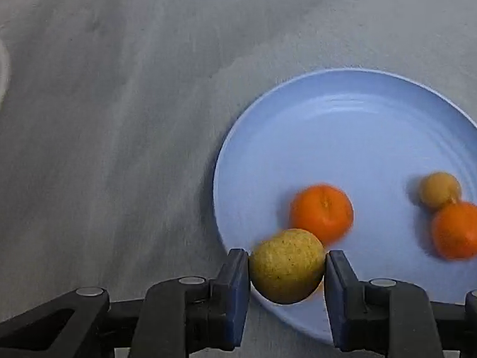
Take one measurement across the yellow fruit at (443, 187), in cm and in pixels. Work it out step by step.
Real size: about 2.8 cm
Endpoints: (419, 197), (458, 181)
Size in pixels = sqrt((458 - 419)^2 + (197 - 181)^2) = 42 px
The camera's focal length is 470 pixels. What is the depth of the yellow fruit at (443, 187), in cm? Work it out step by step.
Distance from the camera = focal length * real size / size in pixels = 470 * 2.8 / 42 = 31.3 cm
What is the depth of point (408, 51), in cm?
38.8
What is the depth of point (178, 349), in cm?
7.5
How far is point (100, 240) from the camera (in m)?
0.275
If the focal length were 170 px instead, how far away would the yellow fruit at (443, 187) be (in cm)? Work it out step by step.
Distance from the camera = focal length * real size / size in pixels = 170 * 2.8 / 42 = 11.3 cm
